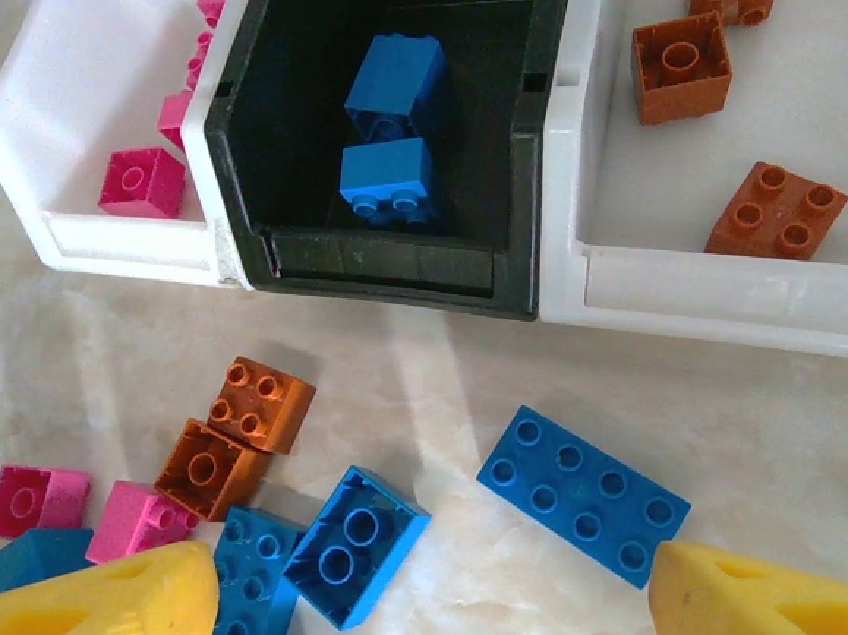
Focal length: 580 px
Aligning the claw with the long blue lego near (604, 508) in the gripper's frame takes 6 centimeters right and 5 centimeters down.
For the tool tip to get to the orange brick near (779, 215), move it 12 centimeters right, 3 centimeters up and 13 centimeters forward.
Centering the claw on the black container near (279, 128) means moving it 6 centimeters left and 5 centimeters up.
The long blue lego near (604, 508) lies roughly 11 centimeters from the fingertips.
